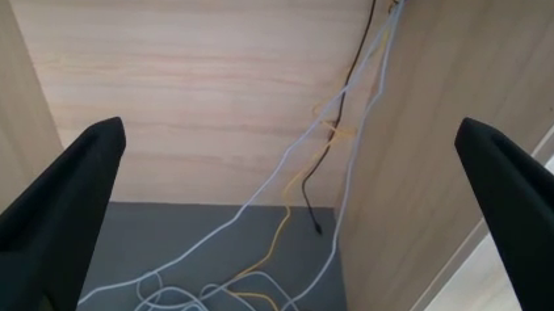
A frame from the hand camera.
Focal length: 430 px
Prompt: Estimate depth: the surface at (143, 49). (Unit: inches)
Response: 36.8 inches.

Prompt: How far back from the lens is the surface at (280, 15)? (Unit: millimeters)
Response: 891 millimeters.

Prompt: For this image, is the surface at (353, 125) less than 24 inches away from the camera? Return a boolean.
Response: False

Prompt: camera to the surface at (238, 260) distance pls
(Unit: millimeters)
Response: 1226 millimeters.

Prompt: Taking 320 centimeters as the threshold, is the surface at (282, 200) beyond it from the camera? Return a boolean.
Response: False

